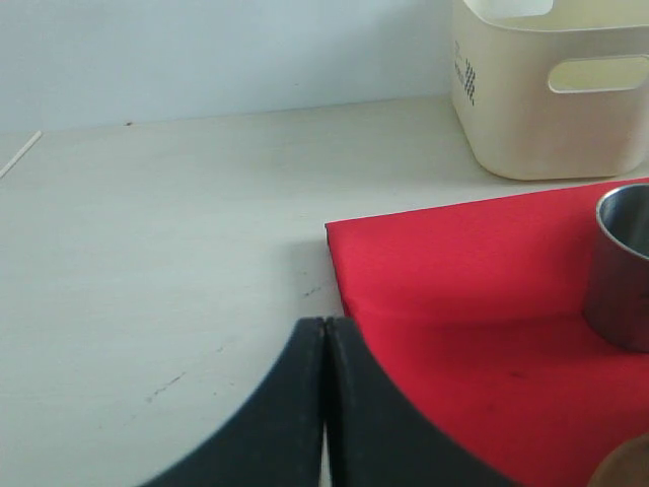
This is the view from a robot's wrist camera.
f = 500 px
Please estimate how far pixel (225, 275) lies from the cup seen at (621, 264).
27.7 cm

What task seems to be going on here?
The gripper seems to be working at a tabletop, but it isn't holding anything visible, so the exact task isn't clear.

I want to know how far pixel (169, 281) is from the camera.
40.9 cm

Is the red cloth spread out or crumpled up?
The red cloth is spread out mostly flat.

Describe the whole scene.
A pale, scuffed tabletop has a red cloth on its right side, with a metal cup standing on it and part of a brown, rounded object at the bottom corner. A cream plastic basket with a handle hole stands behind the cloth. The dark tip of a gripper points in from the bottom of the view.

